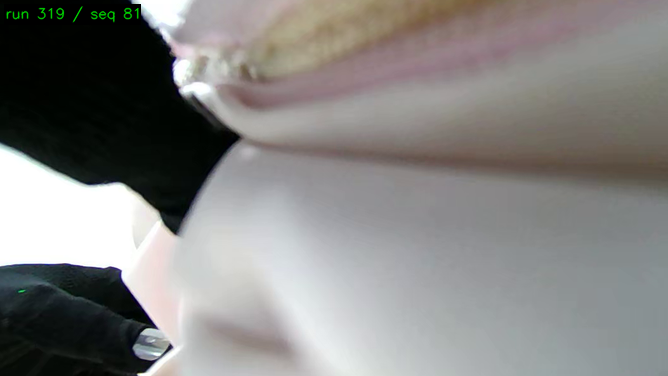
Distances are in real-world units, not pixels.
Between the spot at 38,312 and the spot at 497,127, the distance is 0.21 m.
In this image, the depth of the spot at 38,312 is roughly 0.16 m.
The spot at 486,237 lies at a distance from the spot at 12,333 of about 0.22 m.
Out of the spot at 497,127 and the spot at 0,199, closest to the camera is the spot at 497,127.
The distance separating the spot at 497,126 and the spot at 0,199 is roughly 0.80 m.
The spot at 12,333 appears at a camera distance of 0.17 m.
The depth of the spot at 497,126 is 0.06 m.
